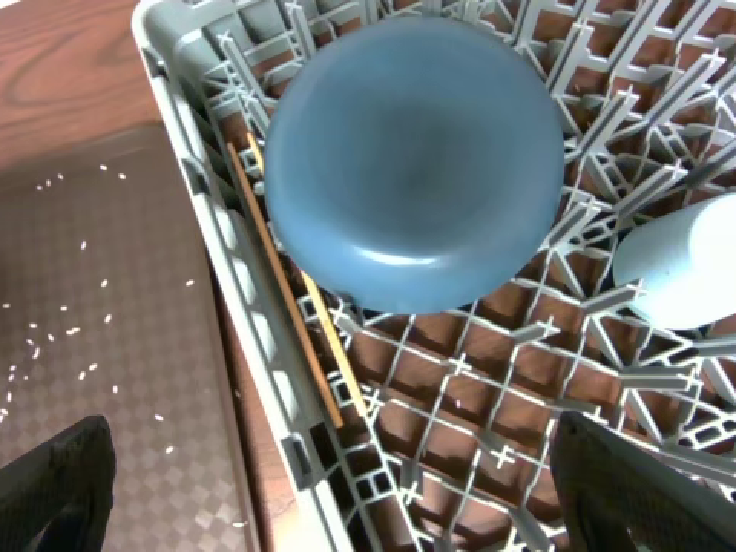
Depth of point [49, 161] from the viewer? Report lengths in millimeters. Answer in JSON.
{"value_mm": 438}
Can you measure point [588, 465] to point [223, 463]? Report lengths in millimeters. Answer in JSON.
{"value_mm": 347}
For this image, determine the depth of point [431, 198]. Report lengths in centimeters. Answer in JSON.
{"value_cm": 28.5}
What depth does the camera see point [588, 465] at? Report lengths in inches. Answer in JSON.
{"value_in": 3.1}
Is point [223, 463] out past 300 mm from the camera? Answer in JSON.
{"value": true}
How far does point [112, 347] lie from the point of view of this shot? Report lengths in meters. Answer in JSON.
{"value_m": 0.398}
